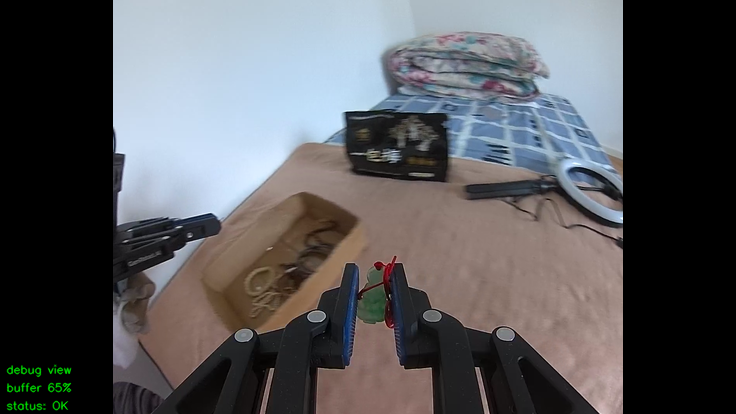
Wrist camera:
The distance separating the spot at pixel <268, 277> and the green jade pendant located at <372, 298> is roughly 33 cm.
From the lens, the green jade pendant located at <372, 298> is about 11 cm away.
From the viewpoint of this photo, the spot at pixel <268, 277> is 38 cm away.
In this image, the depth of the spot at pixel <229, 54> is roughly 43 cm.
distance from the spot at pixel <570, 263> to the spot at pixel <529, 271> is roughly 9 cm
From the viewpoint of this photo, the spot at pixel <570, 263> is 28 cm away.
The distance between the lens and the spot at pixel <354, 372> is 25 cm.
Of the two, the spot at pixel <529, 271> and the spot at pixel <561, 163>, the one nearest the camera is the spot at pixel <529, 271>.
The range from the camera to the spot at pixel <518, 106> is 85 cm.
